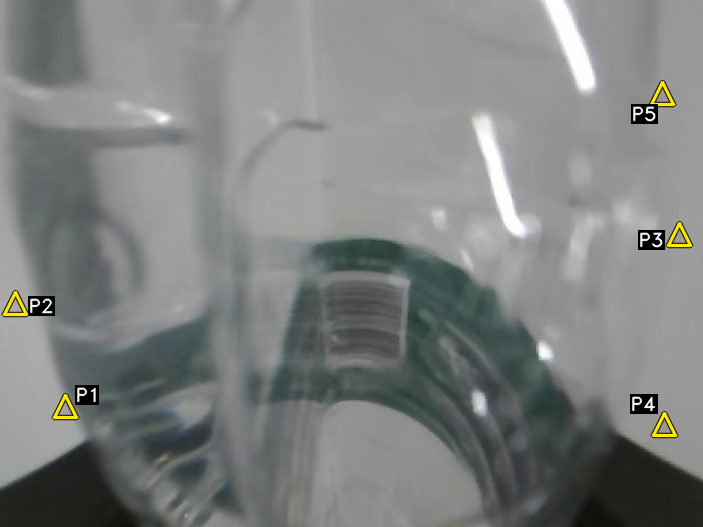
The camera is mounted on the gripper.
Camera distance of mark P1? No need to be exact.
0.34 meters or so.
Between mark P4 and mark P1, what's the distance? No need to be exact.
Approximately 0.34 meters.
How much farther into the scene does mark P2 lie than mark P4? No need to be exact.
0.08 meters.
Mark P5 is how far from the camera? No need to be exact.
That's 0.26 meters.
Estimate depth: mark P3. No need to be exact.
0.25 meters from the camera.
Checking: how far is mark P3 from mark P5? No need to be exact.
Somewhere around 0.07 meters.
